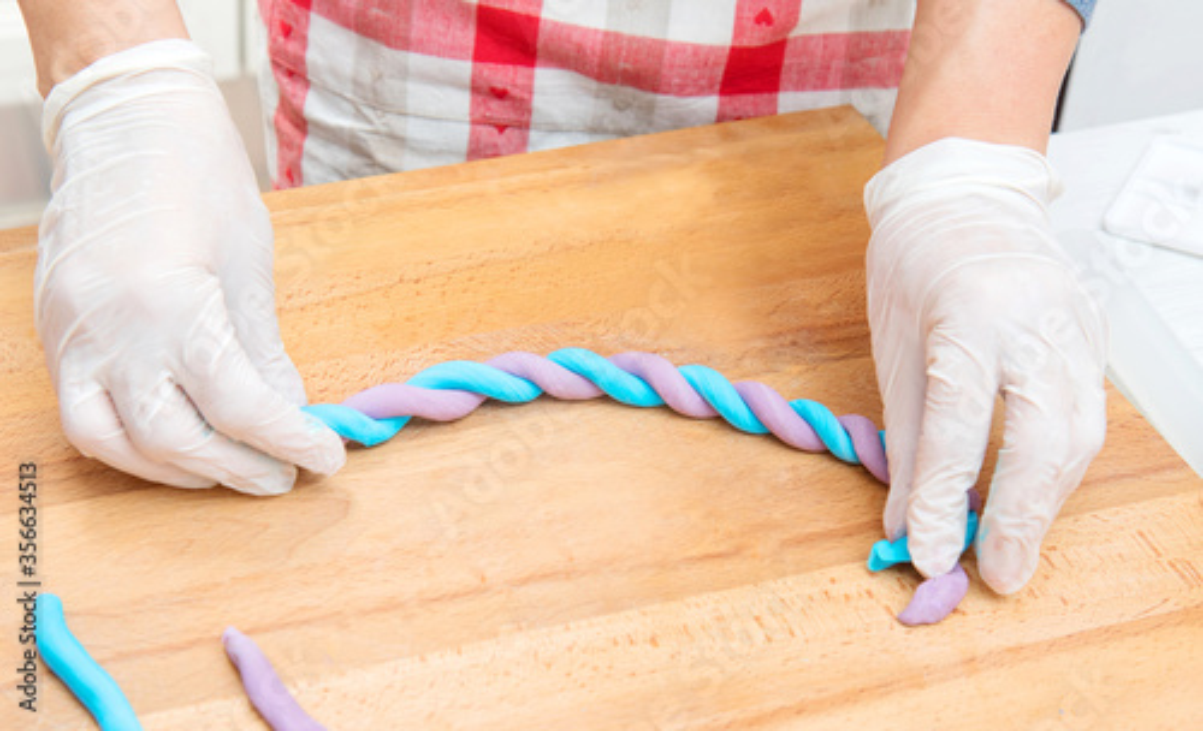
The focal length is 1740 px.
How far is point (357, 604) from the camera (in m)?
0.641
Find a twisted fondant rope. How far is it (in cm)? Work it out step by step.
Location: (605, 383)
Edges: (306, 407), (874, 426)
Size in the image = √((874 − 306)² + (426 − 407)²) = 568 px
Actual size ≈ 22.8 cm
Distance from the camera = focal length × actual size ÷ size in the image = 1740 × 22.8 ÷ 568 = 69.8 cm
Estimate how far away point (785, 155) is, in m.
0.824
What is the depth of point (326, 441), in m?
0.664
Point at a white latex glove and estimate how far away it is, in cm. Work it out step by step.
Location: (164, 282)
Edges: (111, 56), (212, 484)
Size in the image = √((212 − 111)² + (484 − 56)²) = 440 px
Actual size ≈ 16.6 cm
Distance from the camera = focal length × actual size ÷ size in the image = 1740 × 16.6 ÷ 440 = 65.6 cm
